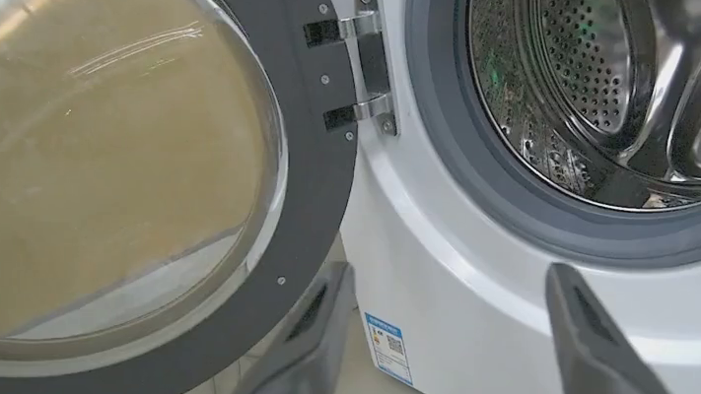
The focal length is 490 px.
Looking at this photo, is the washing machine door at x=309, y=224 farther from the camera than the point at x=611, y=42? No
